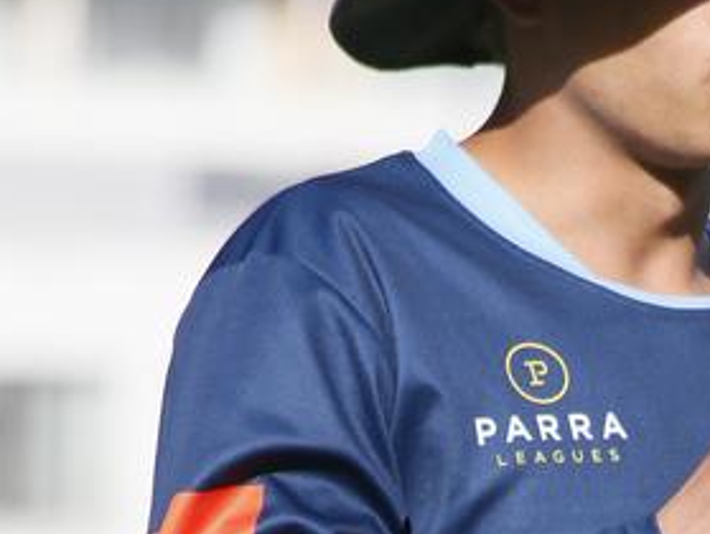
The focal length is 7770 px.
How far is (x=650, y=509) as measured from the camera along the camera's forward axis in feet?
21.8

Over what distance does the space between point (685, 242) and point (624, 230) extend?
0.14 metres

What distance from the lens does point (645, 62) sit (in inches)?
272

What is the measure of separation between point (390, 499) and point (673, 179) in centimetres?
75

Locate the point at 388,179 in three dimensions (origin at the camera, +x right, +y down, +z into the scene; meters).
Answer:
(0.03, -0.08, 7.04)

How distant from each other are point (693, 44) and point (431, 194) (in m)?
0.33

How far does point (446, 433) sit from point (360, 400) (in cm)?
11

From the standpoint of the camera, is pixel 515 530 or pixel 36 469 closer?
pixel 515 530

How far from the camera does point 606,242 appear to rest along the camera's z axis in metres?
7.09

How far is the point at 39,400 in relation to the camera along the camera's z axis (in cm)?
7666

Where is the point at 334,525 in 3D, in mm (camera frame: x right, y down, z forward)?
(-17, 211, 6367)

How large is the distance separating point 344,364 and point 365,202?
0.42 metres

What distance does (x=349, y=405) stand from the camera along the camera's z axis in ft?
21.2

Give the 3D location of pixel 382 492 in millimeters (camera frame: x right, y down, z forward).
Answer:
(23, 187, 6471)

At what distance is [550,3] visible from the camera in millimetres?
7125

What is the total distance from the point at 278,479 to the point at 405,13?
4.28 feet

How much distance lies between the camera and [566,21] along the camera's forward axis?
708 centimetres

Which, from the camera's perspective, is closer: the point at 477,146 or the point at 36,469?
the point at 477,146

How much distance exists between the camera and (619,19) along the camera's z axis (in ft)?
22.8

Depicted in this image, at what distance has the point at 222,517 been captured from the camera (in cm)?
632
